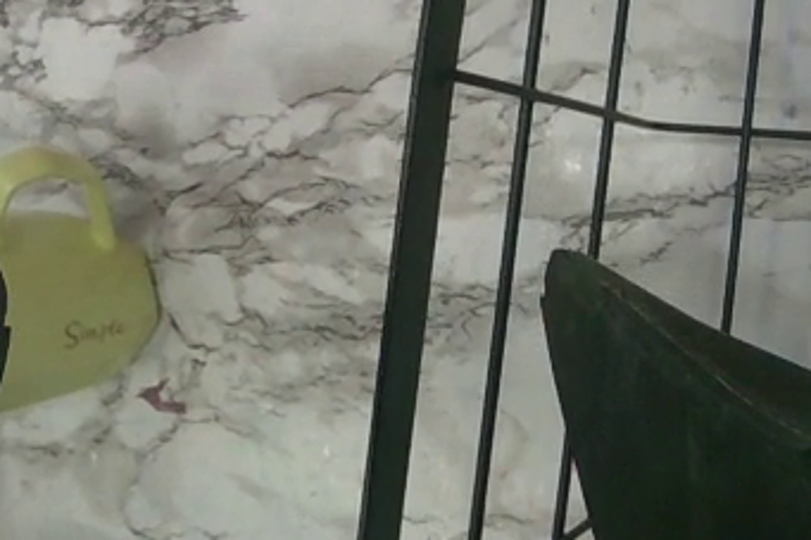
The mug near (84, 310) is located 23.1 cm from the end effector's fingertips.
